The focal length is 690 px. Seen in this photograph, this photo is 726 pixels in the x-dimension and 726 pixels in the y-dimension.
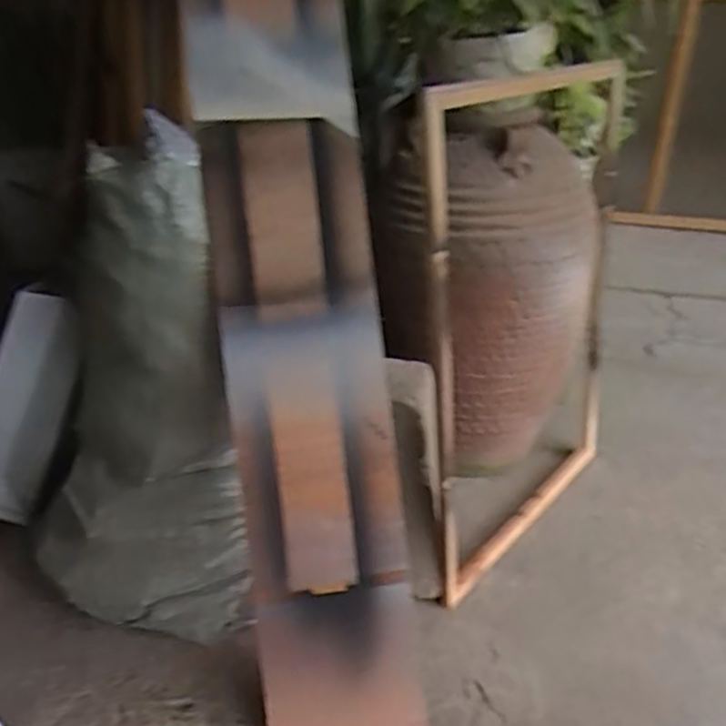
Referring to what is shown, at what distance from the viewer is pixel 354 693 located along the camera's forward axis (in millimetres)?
810

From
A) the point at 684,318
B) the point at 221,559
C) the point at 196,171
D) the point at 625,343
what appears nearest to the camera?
the point at 196,171

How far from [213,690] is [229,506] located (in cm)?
23.4

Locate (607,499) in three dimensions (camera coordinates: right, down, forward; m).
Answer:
(0.424, 0.236, 1.202)

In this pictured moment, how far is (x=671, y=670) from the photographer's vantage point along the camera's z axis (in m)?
0.895

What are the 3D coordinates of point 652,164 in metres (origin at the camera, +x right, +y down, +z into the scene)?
(1.069, -0.733, 2.556)

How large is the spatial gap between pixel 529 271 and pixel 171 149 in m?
0.523

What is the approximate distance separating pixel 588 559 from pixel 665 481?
0.246m

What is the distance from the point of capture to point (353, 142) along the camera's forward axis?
78.4 centimetres

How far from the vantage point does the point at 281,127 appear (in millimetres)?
800

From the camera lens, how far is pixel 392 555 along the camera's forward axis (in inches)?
31.59

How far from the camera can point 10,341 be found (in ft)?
3.514

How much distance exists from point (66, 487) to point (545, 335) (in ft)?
2.491

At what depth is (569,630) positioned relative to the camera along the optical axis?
95.0cm

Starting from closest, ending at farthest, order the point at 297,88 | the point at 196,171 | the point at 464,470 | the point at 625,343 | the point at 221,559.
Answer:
the point at 196,171, the point at 297,88, the point at 221,559, the point at 464,470, the point at 625,343

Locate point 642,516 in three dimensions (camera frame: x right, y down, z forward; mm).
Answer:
(468, 257, 1160)

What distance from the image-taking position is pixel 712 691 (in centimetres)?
85.8

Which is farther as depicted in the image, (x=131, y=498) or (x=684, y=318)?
(x=684, y=318)

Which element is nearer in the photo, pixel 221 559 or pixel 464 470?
pixel 221 559

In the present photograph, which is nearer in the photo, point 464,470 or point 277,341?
point 277,341

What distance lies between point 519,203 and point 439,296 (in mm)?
259

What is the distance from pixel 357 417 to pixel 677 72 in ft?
6.693

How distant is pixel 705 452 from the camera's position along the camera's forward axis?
1303 millimetres
